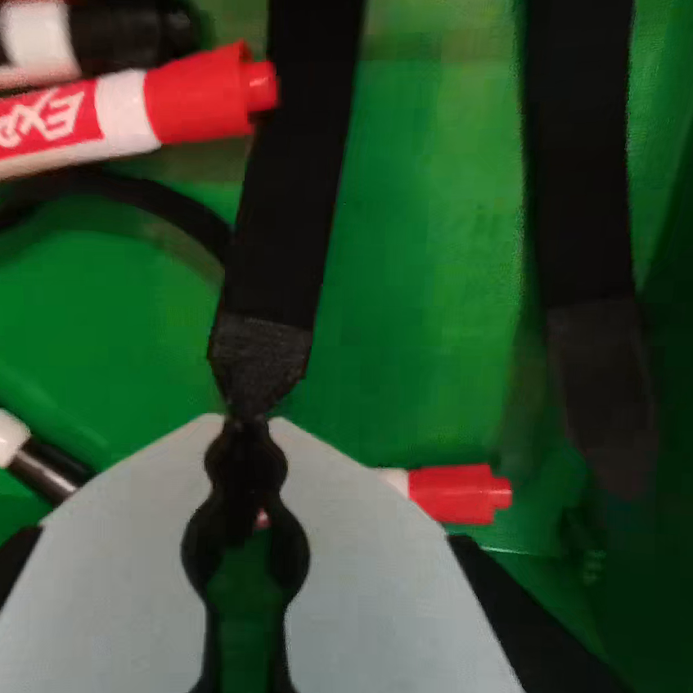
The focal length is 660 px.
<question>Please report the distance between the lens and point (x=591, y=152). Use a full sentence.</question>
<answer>Seen from the camera, point (x=591, y=152) lies at a depth of 0.172 metres.</answer>
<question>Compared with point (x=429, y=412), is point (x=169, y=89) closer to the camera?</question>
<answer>Yes.</answer>
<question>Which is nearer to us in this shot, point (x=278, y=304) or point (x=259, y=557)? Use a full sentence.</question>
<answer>When point (x=278, y=304) and point (x=259, y=557) are compared by distance to the camera, the closer is point (x=278, y=304).</answer>
